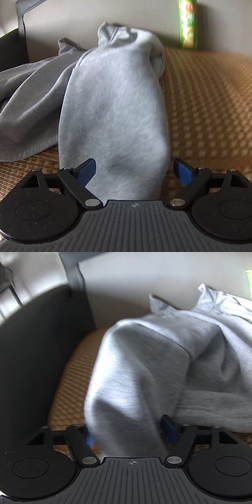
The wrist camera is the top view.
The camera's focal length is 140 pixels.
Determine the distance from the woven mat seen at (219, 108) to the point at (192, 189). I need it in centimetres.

18.7

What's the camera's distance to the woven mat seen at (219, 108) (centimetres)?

19.7

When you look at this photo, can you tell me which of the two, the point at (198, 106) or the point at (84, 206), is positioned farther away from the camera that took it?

point at (198, 106)

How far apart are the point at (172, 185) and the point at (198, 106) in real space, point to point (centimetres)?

13.4

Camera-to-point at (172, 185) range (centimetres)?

14.2

